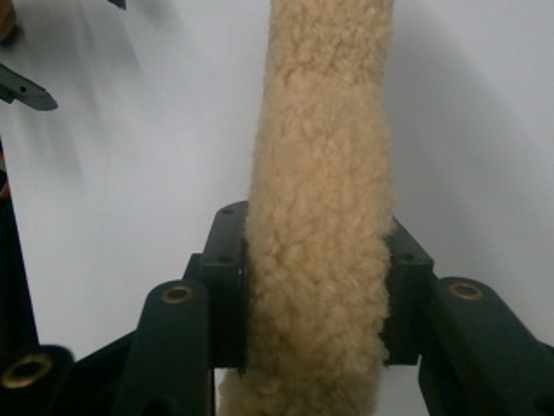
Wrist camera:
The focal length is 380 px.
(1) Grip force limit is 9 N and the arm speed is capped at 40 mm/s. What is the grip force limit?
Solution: 9 N
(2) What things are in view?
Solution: A fluffy beige item, dark gripper jaws, a white surface
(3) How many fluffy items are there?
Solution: There is one fluffy item.
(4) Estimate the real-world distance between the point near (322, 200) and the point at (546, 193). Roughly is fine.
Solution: 15 centimeters
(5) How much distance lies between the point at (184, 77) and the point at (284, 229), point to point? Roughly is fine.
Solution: 19 centimeters
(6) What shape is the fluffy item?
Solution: A long, narrow strip
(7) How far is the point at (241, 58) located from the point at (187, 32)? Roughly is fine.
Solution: 5 centimeters
